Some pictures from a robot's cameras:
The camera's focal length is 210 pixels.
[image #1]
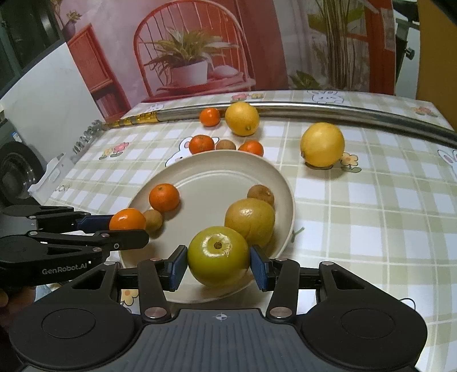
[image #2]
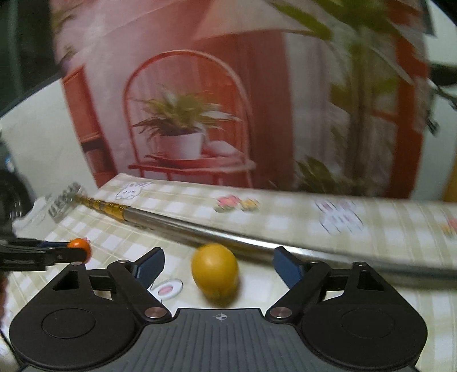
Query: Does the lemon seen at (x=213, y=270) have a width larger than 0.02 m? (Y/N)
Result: Y
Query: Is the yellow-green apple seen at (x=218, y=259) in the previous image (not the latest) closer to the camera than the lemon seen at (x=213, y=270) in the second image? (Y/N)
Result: Y
